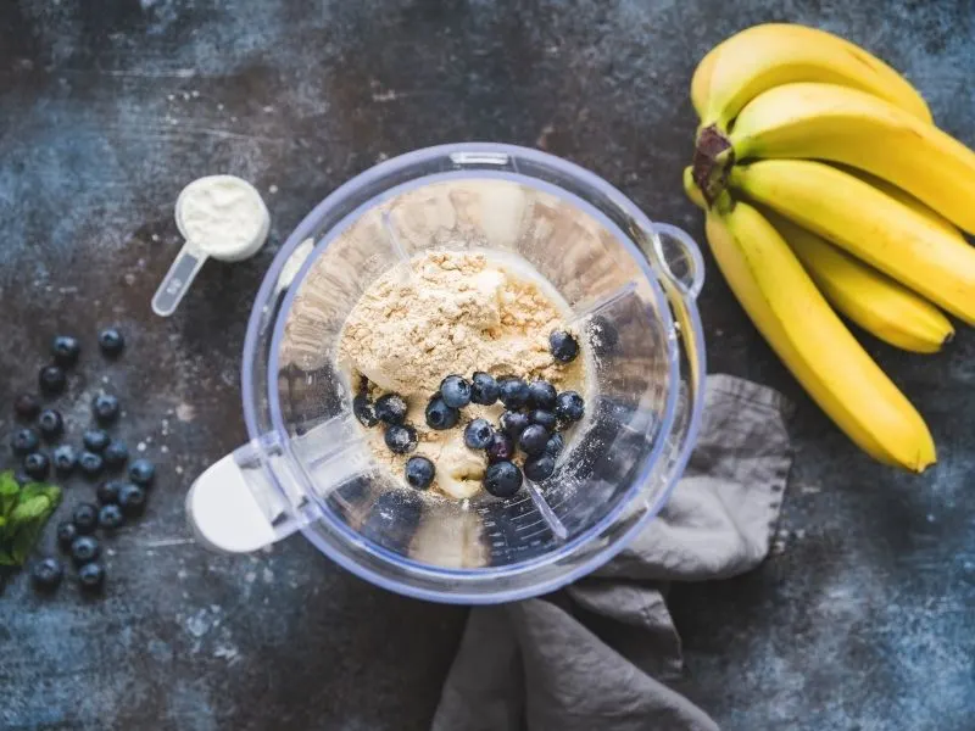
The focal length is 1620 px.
Prompt: Find the depth of the yellow banana at (815, 338). [centimeters] Number only.
Response: 81.9

Prompt: Next, the distance between the yellow banana at (815, 338) and the banana stem at (712, 162). [centimeters] Number only.
Response: 10.5

Prompt: What depth would a depth sensor at the camera report for the white plastic scoop at (212, 232) (centimeters)? Number only.
Response: 84.7

Prompt: How far does the camera sit from the banana stem (centimeters)? Number only.
Response: 79.6

